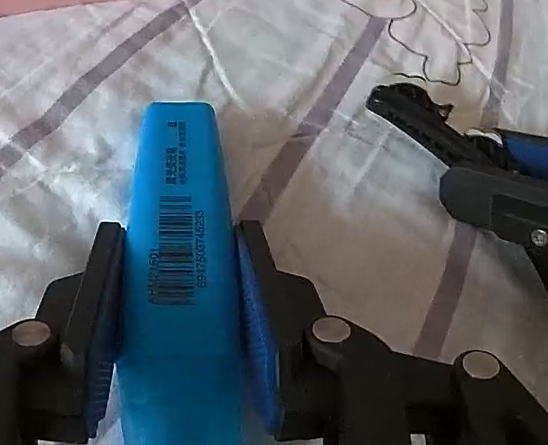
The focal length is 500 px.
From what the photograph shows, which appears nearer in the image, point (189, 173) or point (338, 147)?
point (189, 173)

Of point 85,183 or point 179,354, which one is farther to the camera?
point 85,183

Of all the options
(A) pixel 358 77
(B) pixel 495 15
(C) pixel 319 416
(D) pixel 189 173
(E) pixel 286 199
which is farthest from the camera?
(B) pixel 495 15

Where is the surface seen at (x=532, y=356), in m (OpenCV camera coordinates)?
(0.074, 0.041, 0.126)

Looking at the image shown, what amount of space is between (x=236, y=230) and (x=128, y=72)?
0.071 metres

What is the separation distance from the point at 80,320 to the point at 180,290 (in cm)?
2.3

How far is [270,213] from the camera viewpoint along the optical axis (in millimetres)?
136

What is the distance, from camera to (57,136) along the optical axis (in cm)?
13.3

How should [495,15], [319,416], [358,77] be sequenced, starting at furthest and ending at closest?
[495,15]
[358,77]
[319,416]

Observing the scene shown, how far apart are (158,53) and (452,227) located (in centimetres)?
11.1

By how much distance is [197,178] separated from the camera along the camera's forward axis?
0.117m

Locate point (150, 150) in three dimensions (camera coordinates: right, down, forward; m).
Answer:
(-0.031, -0.018, 0.121)

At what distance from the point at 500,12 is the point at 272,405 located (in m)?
0.220

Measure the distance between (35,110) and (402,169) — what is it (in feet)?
0.375

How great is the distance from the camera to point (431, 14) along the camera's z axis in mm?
205

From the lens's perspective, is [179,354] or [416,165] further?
[416,165]

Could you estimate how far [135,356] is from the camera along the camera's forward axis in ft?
0.300

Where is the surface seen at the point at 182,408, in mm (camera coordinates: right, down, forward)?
(-16, 37, 91)

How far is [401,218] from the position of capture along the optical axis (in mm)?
144

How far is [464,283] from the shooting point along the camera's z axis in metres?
0.135

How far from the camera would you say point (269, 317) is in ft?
0.290

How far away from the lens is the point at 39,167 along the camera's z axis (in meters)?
0.126

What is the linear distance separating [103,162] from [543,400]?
141mm
